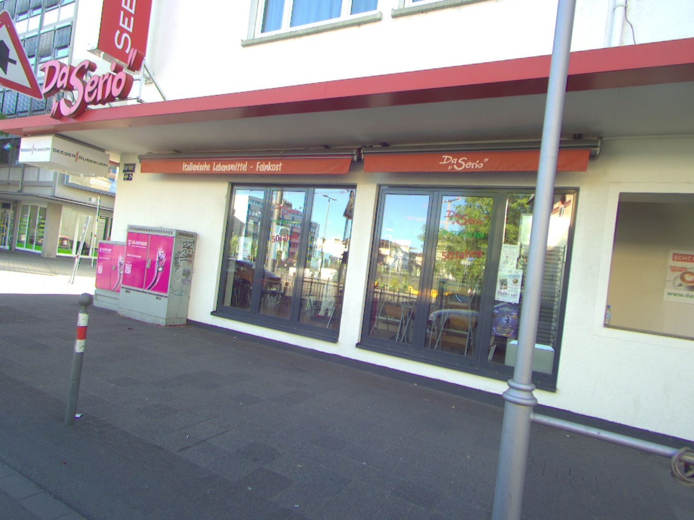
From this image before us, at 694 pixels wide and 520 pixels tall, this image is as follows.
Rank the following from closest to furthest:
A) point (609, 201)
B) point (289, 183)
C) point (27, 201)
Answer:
1. point (609, 201)
2. point (289, 183)
3. point (27, 201)

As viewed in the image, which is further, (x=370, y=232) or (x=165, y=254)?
(x=165, y=254)

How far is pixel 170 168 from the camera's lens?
810cm

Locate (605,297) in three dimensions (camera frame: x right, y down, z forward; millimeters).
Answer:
(2973, 415, 5005)

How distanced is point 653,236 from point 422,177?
3.63m

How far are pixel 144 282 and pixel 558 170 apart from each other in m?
7.70

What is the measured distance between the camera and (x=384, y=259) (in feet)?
22.1

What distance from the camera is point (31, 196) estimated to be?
21.7m

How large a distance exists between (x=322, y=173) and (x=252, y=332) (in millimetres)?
2894

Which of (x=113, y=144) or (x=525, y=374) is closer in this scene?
(x=525, y=374)

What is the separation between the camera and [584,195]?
5.18 metres

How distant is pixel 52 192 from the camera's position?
79.4 ft

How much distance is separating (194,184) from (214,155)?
1.08 meters

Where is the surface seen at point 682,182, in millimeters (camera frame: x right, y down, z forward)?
(3639, -813, 4783)

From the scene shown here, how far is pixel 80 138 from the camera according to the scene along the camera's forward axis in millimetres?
8522

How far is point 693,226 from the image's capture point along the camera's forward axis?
20.8 ft

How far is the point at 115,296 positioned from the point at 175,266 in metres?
1.91

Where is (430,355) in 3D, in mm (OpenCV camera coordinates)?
(1152, 1279, 5912)

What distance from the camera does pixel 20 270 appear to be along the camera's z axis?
52.6 feet

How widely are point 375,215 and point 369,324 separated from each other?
1578 millimetres

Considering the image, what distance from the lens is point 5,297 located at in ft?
29.2

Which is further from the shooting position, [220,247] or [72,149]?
[72,149]

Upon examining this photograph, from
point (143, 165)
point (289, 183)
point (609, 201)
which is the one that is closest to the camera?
point (609, 201)
